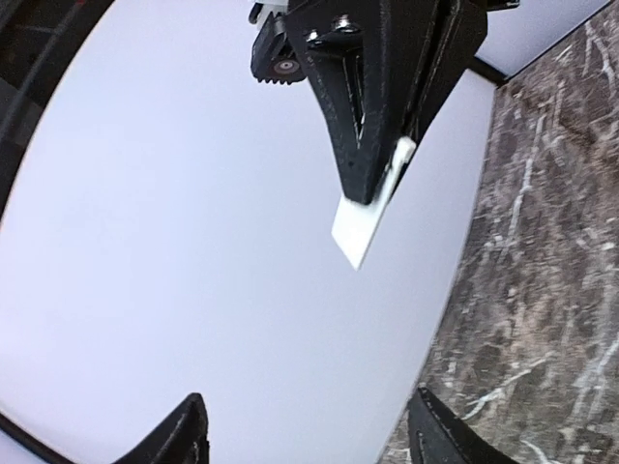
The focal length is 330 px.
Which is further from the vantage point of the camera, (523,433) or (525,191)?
(525,191)

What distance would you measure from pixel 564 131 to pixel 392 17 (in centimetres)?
48.3

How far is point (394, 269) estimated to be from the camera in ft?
1.957

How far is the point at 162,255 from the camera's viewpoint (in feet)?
1.859

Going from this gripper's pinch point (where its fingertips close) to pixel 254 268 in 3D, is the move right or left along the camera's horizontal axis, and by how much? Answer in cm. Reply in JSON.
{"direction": "left", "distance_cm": 8.5}

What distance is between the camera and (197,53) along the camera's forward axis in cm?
60.4

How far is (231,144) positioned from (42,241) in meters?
0.449

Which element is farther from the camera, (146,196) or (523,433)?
(146,196)

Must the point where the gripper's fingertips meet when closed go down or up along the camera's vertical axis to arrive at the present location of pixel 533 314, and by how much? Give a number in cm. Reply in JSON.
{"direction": "down", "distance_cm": 4.8}

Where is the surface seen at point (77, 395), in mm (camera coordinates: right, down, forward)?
(-465, 338, 524)

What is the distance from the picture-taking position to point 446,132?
631 mm

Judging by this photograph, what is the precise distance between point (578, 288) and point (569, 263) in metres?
0.039

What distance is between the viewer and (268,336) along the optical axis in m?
0.571

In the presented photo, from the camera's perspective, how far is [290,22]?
0.105 m

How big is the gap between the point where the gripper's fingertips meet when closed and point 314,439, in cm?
58.0

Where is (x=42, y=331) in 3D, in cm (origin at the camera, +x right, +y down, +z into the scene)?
(-54.4, 20.5, 52.7)

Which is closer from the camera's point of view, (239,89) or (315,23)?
(315,23)

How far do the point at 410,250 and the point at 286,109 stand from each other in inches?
14.06

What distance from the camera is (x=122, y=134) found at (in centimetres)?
57.6

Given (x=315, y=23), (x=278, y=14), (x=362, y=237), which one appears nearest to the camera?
(x=315, y=23)

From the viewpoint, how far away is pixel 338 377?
57.2cm

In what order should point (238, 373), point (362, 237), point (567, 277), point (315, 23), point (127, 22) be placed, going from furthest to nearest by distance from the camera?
point (127, 22) → point (238, 373) → point (567, 277) → point (362, 237) → point (315, 23)

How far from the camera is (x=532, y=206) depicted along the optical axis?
41.1cm

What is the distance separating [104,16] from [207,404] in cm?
91.0

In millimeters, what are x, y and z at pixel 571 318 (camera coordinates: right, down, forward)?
(299, 95, 275)

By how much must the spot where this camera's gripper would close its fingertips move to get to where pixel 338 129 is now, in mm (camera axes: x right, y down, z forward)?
(10, -91, 21)

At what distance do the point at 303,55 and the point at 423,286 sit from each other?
0.563 m
